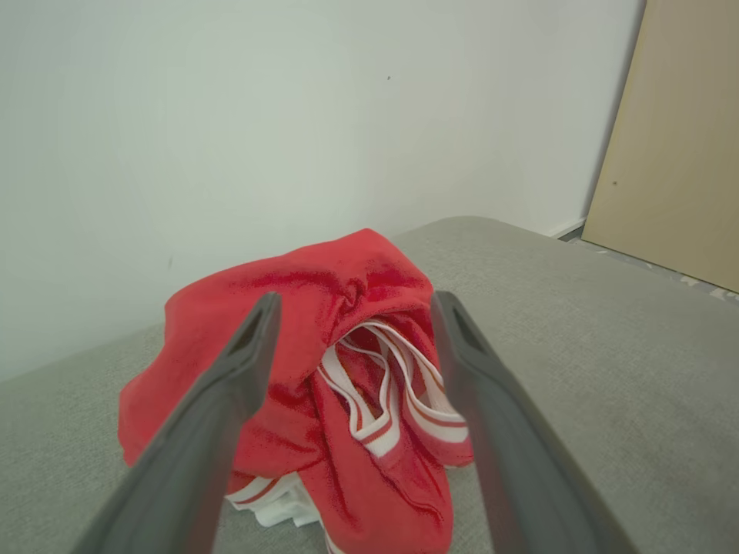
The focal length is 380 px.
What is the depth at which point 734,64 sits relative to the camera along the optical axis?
878mm

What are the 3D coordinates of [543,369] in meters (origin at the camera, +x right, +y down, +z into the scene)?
(0.145, 0.078, 0.313)

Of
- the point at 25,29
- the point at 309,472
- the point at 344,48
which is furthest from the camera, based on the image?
the point at 344,48

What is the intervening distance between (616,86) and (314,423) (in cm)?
133.3

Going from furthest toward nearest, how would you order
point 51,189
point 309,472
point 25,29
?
point 51,189, point 25,29, point 309,472

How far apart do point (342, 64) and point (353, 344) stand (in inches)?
19.75

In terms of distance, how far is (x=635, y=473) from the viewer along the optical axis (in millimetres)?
239

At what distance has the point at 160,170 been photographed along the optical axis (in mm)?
470

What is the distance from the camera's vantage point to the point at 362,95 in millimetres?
613

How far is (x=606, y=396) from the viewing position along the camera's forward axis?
29.2 centimetres

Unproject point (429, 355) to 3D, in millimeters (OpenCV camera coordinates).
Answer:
(33, 45, 210)

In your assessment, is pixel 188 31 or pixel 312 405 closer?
pixel 312 405

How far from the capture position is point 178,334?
19.4cm

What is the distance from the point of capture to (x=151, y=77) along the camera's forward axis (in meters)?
0.427

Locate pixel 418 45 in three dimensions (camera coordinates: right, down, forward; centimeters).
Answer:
(8.2, -39.0, 64.1)

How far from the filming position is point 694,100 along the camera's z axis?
0.965 metres

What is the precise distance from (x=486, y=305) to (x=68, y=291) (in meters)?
0.508

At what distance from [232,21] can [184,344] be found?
1.477ft

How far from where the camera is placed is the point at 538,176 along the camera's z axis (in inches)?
40.42

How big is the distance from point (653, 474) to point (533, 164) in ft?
2.926

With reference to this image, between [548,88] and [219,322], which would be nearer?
[219,322]

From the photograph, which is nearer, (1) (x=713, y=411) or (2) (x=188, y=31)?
(1) (x=713, y=411)

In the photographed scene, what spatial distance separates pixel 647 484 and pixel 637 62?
1224 millimetres
